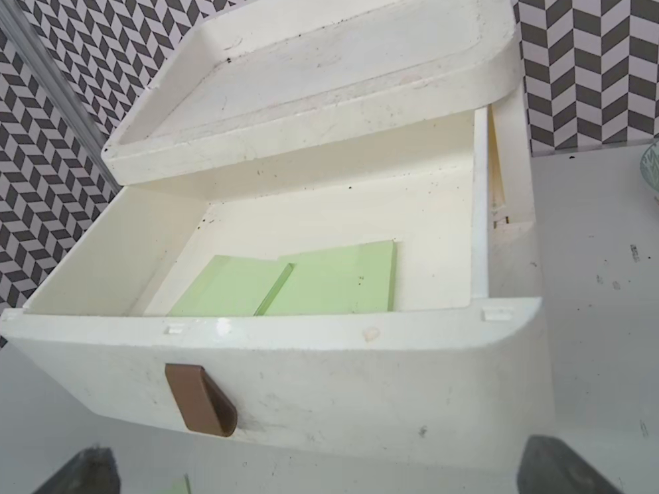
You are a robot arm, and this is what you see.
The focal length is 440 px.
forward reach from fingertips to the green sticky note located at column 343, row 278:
14.7 cm
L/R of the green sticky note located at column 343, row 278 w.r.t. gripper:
Right
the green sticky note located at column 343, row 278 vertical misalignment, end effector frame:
Down 6.3 cm
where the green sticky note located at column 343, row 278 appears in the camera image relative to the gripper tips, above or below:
Above
